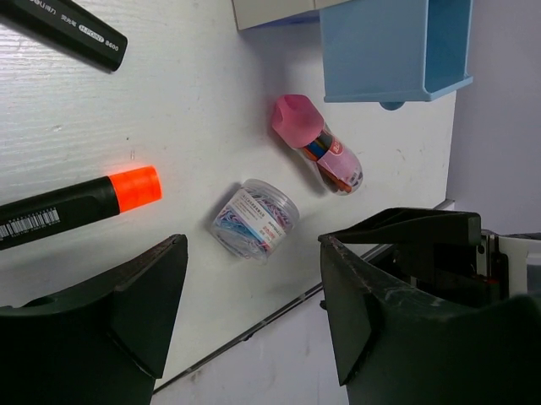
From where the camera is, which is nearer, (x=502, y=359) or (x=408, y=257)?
(x=502, y=359)

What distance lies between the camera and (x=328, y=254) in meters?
0.13

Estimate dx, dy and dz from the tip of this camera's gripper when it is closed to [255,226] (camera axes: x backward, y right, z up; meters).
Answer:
(-0.118, -0.001, 0.000)

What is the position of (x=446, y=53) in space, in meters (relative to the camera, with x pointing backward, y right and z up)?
(-0.235, 0.131, 0.109)

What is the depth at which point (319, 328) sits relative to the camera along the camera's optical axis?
1.472 ft

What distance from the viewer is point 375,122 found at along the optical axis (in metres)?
0.46

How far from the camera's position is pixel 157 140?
0.25 meters

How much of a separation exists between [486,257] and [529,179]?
555 mm

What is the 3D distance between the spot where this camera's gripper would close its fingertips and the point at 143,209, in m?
0.13

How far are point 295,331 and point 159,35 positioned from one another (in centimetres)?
34.7

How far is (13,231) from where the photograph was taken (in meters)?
0.19

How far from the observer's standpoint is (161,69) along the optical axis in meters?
0.24

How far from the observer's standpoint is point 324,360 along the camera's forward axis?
47.5 cm

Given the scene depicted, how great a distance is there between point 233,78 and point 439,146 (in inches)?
19.96

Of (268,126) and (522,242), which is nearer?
(522,242)

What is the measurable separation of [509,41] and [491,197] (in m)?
0.30

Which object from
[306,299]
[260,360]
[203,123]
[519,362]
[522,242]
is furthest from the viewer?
[306,299]

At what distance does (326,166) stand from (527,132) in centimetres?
51.8

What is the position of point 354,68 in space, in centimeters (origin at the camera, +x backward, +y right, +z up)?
(-21.5, 5.9, 9.0)

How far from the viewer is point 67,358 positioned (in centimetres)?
6.1

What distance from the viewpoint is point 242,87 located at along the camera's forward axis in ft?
0.95

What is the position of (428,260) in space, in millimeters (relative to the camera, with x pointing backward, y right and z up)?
(-263, 131, -44)

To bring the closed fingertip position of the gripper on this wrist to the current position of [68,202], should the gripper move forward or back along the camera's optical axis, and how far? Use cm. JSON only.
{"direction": "forward", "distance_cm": 5.2}

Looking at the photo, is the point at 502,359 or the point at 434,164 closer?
the point at 502,359

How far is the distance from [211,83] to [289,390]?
1.254ft

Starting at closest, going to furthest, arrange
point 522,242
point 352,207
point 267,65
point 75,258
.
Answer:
point 522,242
point 75,258
point 267,65
point 352,207

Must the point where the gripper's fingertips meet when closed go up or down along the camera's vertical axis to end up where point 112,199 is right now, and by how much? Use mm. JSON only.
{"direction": "up", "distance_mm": 21}
